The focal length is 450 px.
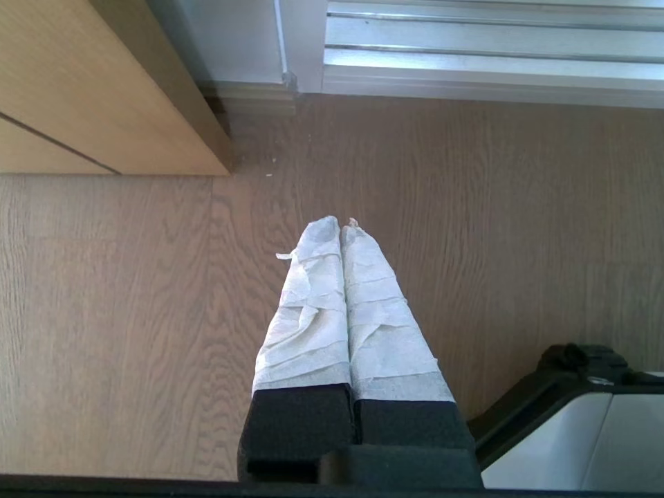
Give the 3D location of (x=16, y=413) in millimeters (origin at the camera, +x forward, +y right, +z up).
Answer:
(616, -465, -244)

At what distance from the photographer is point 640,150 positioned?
688 millimetres

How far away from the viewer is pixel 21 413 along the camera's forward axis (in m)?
0.616

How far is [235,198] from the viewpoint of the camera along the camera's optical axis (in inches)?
25.49

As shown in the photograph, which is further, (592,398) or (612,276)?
(612,276)

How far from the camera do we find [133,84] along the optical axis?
31.0 centimetres

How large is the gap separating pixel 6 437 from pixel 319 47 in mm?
700

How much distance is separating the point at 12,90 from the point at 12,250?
40.2 cm

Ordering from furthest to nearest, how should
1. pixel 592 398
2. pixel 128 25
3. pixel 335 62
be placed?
pixel 335 62 → pixel 592 398 → pixel 128 25

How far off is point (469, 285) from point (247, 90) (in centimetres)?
41.4

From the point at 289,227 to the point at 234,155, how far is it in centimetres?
13.1

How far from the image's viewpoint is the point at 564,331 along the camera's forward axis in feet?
2.202

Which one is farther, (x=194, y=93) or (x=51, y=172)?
(x=51, y=172)

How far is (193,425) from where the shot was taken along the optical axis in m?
0.629

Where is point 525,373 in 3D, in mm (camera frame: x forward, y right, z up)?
(665, 274, -179)

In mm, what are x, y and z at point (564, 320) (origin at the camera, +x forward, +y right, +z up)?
(672, 331, -103)

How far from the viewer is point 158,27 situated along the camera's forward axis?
315 millimetres

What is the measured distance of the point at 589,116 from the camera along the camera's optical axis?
685mm

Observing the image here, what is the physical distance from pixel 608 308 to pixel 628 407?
1.048 ft

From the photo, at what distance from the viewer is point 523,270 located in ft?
2.203

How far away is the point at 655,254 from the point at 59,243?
0.863m

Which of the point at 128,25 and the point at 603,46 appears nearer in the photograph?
the point at 128,25

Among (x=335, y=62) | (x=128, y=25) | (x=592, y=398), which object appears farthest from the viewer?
(x=335, y=62)
